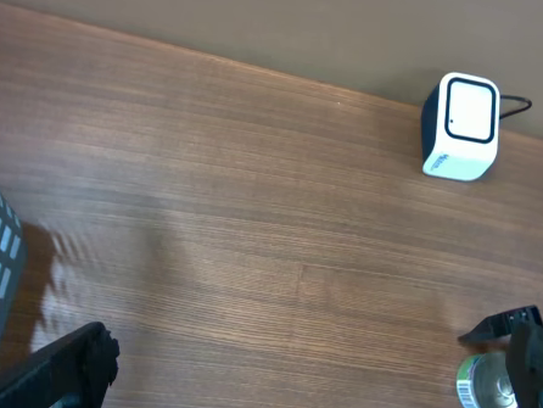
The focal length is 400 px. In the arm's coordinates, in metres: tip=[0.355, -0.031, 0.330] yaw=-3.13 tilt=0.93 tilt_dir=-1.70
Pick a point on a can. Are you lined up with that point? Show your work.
Can: at (485, 390)
Spot straight below the gripper: (242, 384)
Gap right in the image ~ 0.242 m
Gap up in the image ~ -0.003 m
Image right, in the arm's axes = (cos(yaw), sin(yaw)) = (cos(-3.13), sin(-3.13)) = (-1.000, -0.012)
Image up, in the arm's axes = (-sin(yaw), cos(yaw)) = (0.012, -1.000)
Move = gap right * image right + gap up * image up = 0.242 * (-1.000, -0.012) + (-0.003) * (0.012, -1.000) = (-0.242, 0.000) m
Target = tip + move = (0.355, -0.031) + (-0.242, 0.000) = (0.113, -0.031) m
Distance to move = sqrt((-0.242)**2 + 0.000**2) = 0.242 m
Lined up (within 0.02 m)? 0.242 >= 0.02, so no
